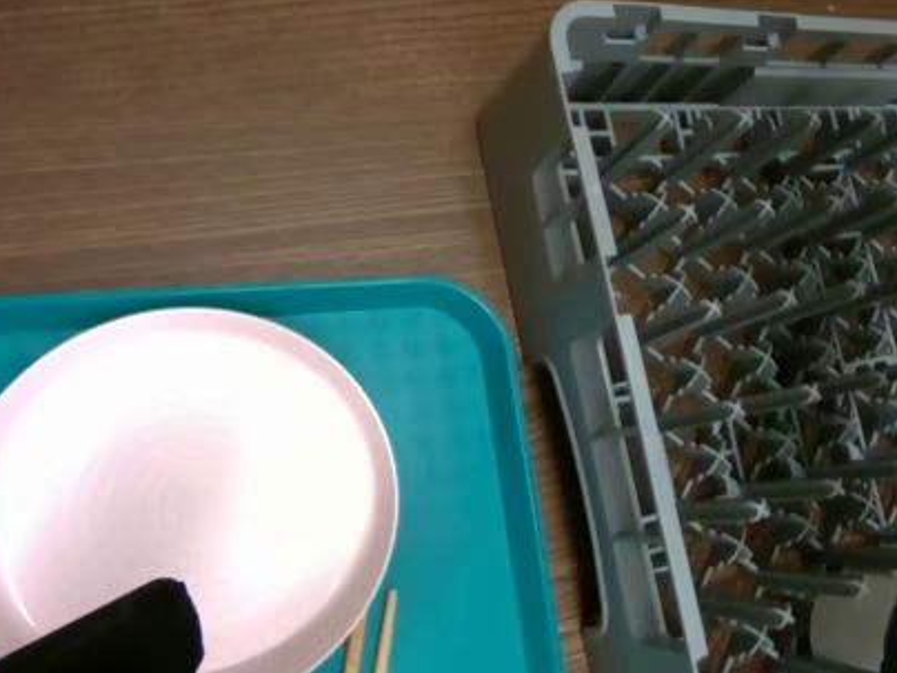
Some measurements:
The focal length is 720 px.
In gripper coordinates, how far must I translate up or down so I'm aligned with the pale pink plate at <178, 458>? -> Down by 12.0 centimeters
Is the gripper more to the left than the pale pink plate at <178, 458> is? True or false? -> False
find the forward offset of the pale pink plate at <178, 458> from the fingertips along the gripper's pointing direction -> 21.7 centimeters
